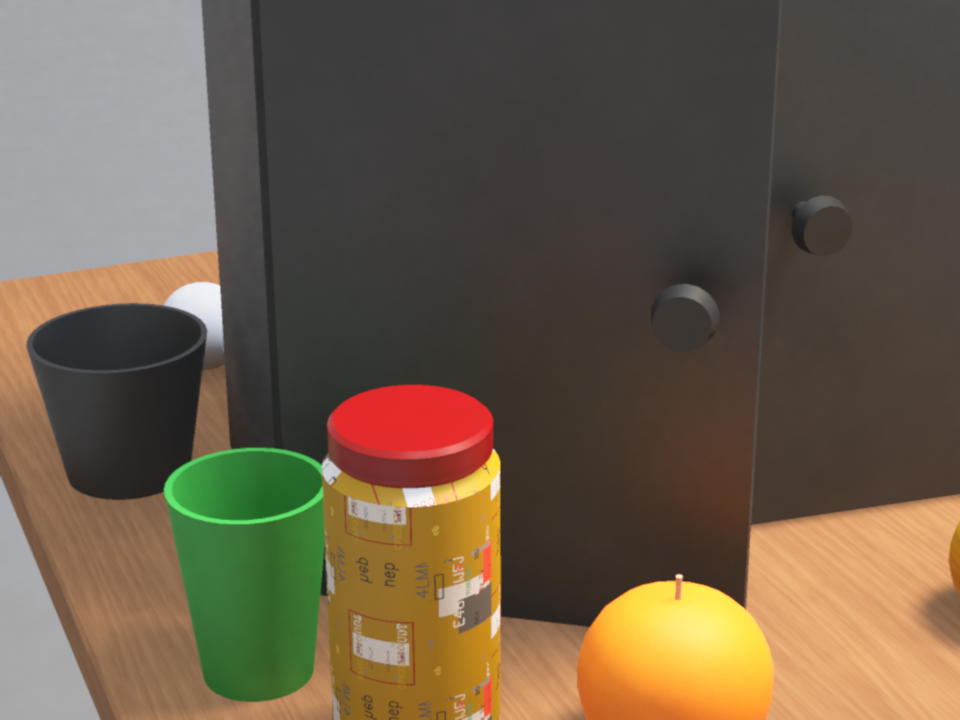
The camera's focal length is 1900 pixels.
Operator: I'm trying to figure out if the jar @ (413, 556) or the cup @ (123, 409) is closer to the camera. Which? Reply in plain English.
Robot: The jar, by the look of it.
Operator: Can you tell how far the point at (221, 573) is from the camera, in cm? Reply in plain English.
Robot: That's 77.3 cm.
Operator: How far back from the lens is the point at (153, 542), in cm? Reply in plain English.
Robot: About 93.3 cm.
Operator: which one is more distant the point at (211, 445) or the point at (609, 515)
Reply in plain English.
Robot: I'd go with the point at (211, 445).
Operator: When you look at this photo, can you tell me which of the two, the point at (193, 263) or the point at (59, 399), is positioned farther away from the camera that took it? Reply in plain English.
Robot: The more distant is the point at (193, 263).
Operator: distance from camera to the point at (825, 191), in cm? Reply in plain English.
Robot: It's 87.9 cm away.
